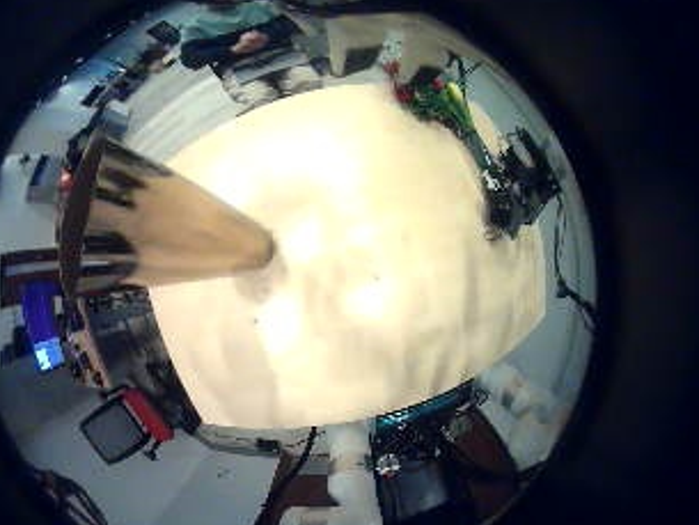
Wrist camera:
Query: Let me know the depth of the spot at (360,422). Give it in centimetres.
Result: 33.4 cm
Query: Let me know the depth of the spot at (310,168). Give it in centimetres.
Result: 31.0 cm
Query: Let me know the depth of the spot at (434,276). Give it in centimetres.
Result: 33.9 cm
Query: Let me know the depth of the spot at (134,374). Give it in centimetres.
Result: 56.9 cm
